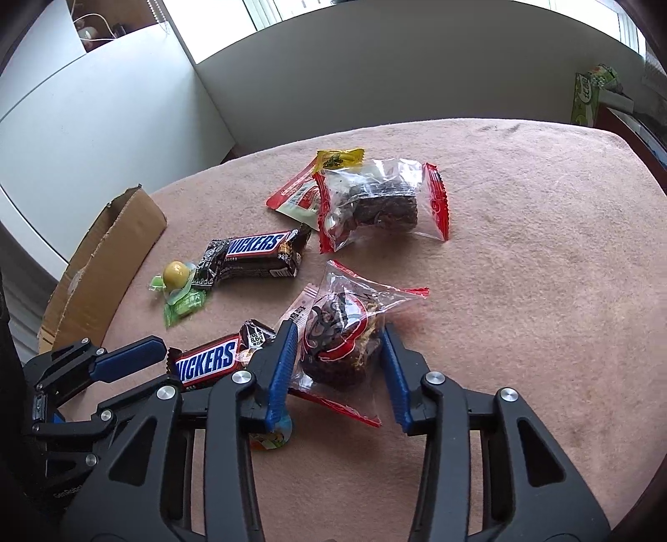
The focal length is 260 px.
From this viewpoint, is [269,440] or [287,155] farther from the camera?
[287,155]

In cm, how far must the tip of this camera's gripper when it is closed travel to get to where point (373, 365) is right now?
3.1

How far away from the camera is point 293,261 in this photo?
0.158 meters

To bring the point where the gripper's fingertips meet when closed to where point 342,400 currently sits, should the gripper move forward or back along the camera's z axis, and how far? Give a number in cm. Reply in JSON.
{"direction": "back", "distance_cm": 2.8}

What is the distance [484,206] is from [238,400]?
0.178 metres

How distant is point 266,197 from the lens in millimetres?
230

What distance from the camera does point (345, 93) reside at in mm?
575

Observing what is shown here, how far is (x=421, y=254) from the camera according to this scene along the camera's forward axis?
0.147m

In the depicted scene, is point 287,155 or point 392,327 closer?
point 392,327

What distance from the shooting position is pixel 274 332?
14.2 centimetres

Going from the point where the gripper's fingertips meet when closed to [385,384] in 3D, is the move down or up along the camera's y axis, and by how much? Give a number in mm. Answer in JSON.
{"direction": "down", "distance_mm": 20}

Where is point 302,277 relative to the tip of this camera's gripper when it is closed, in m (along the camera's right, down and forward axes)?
(-0.022, -0.027, 0.035)

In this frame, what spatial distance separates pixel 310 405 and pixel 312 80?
0.708 metres

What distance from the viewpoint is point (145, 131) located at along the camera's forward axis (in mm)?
412

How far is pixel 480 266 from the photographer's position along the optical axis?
0.427 ft

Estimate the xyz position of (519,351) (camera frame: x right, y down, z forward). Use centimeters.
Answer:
(8.9, 4.3, 9.5)

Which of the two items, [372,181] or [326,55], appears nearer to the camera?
[372,181]

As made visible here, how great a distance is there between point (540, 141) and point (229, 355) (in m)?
0.316

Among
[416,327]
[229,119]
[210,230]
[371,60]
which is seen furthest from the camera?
[229,119]

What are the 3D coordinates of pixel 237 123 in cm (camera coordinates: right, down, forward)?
(-30.5, -43.8, 67.6)

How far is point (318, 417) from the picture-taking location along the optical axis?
0.108m

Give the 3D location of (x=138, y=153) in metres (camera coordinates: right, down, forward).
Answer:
(-0.434, -0.243, 0.406)

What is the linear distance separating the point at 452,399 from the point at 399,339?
0.038 metres

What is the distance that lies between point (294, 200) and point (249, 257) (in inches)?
2.47

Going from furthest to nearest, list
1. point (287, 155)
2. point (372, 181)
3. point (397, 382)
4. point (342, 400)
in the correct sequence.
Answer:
1. point (287, 155)
2. point (372, 181)
3. point (342, 400)
4. point (397, 382)

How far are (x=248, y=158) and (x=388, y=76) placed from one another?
0.472 m

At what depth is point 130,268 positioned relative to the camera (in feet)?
0.751
